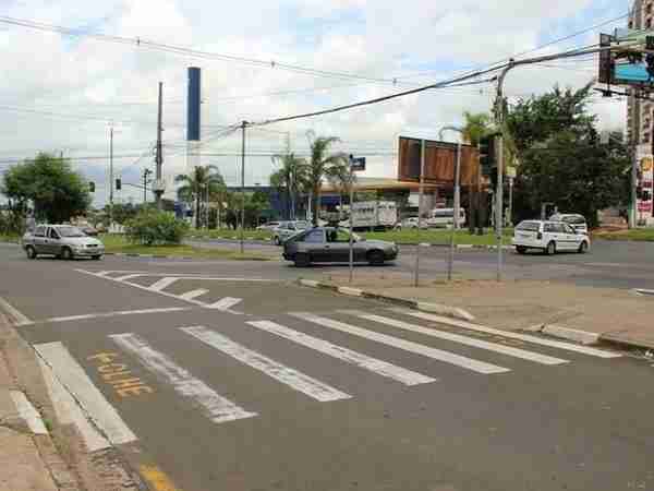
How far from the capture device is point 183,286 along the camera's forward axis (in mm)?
18609

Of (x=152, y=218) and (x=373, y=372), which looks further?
(x=152, y=218)

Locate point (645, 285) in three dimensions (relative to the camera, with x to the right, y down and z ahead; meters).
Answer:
(8.58, 1.07, 19.38)

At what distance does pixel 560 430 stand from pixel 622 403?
126cm

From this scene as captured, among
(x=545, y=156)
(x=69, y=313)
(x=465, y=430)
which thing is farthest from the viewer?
(x=545, y=156)

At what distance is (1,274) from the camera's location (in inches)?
895

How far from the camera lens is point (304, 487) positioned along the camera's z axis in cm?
472

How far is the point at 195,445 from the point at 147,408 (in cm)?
131

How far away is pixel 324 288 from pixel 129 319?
6.29 metres

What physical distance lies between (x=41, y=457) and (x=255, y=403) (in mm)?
2058

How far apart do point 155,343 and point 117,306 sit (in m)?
4.73

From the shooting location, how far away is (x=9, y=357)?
967 cm

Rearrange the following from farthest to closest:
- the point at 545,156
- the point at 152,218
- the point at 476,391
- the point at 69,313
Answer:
the point at 545,156 > the point at 152,218 > the point at 69,313 > the point at 476,391

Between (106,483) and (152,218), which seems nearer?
(106,483)

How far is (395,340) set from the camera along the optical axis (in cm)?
1019

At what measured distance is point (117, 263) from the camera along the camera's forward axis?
28750 millimetres

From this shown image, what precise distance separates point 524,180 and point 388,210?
1394cm

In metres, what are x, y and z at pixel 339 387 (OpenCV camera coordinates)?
(0.13, 1.46, 7.39)

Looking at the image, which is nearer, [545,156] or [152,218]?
[152,218]

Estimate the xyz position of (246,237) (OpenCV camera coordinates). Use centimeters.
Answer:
(-629, -64, 5659)

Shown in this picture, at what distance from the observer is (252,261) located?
98.5 feet

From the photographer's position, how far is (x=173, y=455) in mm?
5449

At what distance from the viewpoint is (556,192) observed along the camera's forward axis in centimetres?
5125
